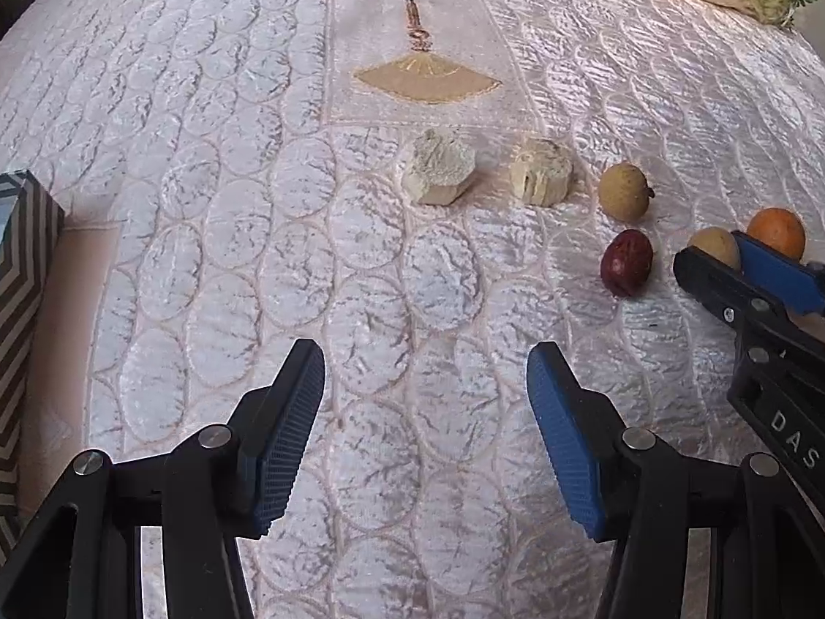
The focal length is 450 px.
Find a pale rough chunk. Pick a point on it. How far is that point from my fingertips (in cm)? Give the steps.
Where the fingertips would meet: pixel (422, 363), depth ≈ 13.1 cm
Pale rough chunk: pixel (439, 170), depth ≈ 17.6 cm
Forward = object depth - fingertip depth = 17.6 - 13.1 = 4.5 cm
Right of the fingertips ≈ 0.6 cm
Down from the fingertips ≈ -6.4 cm
Straight-line distance = √(forward² + right² + down²) = √(4.5² + 0.6² + (-6.4)²) = 7.8 cm
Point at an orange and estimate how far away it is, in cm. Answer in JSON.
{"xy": [777, 227], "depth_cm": 16.2}
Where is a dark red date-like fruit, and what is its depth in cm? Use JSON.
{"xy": [626, 263], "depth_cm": 16.3}
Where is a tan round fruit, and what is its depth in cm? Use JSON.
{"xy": [626, 194], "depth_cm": 17.5}
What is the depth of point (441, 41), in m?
0.247
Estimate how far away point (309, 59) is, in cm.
23.4
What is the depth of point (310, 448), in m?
0.137
